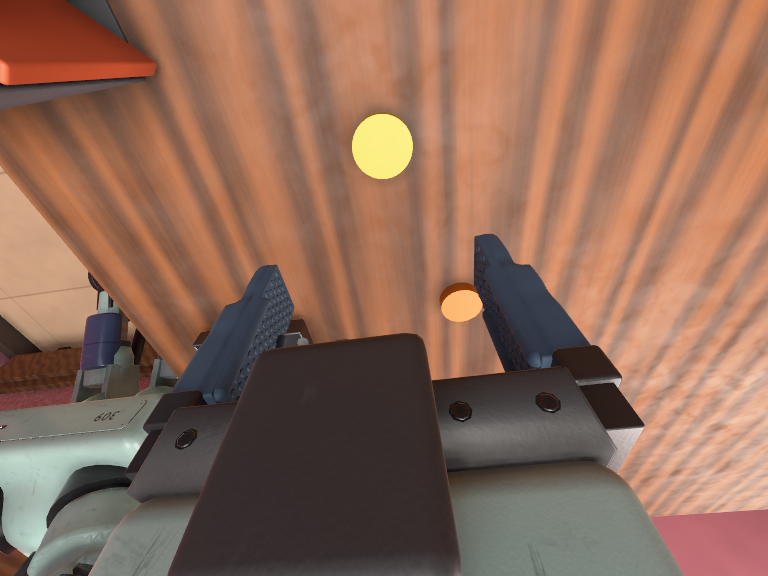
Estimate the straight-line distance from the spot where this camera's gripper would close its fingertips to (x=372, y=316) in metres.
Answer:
0.211

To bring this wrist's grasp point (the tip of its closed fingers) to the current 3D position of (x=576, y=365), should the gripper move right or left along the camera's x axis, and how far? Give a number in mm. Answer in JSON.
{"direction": "right", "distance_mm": 52}

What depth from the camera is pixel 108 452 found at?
44.9cm

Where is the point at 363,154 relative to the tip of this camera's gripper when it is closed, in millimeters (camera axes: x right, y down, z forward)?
(-13, -100, 93)

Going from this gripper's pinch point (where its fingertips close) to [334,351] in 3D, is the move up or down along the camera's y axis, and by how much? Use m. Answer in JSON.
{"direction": "down", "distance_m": 0.018}

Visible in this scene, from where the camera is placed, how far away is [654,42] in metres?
0.219

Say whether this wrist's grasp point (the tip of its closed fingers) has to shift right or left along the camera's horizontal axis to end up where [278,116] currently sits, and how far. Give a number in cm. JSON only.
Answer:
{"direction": "left", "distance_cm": 7.9}

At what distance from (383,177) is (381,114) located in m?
0.046

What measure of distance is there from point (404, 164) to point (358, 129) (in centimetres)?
4.5

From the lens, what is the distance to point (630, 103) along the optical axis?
241 mm

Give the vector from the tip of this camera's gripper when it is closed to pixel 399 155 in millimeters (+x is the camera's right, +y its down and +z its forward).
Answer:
(15, -99, 94)

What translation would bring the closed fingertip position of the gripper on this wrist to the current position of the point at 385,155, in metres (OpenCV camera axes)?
(0.004, -0.099, 0.094)

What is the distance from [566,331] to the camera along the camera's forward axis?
9.1 cm

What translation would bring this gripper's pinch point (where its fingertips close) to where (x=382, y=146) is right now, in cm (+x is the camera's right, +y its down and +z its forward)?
(0.2, -10.5, 9.0)

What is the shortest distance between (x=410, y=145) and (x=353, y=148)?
0.045m

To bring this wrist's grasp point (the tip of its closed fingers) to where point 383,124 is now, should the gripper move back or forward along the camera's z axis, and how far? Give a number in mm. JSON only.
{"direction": "forward", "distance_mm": 81}

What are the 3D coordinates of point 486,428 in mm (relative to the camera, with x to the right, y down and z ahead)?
(20, 28, 62)

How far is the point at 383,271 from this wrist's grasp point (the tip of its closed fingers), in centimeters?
17.1

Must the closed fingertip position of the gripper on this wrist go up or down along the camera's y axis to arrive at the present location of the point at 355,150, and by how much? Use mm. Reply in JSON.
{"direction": "up", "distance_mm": 102}

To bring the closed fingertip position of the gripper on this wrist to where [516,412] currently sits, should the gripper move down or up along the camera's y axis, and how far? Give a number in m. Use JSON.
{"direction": "down", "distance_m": 0.032}
